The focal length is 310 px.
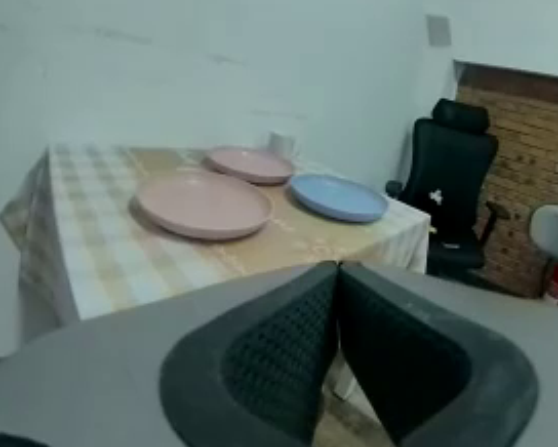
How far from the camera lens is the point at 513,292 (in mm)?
1753

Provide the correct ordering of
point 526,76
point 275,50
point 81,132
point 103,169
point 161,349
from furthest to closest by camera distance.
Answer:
point 526,76 → point 275,50 → point 81,132 → point 103,169 → point 161,349

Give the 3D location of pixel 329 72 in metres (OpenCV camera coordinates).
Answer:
(0.195, -0.600, 1.127)

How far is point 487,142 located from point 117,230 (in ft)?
5.91

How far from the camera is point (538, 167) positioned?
1457 mm

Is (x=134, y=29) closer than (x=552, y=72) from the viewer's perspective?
Yes

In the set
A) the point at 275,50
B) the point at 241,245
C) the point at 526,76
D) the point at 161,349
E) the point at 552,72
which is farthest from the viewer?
the point at 526,76

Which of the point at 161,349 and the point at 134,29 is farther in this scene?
the point at 134,29

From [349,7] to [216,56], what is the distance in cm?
65.1

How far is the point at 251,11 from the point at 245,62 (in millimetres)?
165

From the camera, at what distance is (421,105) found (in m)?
1.73

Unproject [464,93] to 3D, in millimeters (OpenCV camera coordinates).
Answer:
(1217, -793, 1660)

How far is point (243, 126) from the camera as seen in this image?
3.267 ft

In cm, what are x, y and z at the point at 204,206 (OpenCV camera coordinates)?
(-14.2, -3.0, 60.2)

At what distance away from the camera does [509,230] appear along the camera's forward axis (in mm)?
1684

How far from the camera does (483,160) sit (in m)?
1.52

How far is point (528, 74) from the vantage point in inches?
51.93

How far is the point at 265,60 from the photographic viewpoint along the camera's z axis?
0.92m

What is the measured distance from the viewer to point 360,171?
159.0 centimetres

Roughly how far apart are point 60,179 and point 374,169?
1.50m

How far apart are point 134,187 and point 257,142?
552 mm

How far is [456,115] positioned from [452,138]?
0.14m

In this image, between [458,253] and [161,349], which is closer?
[161,349]
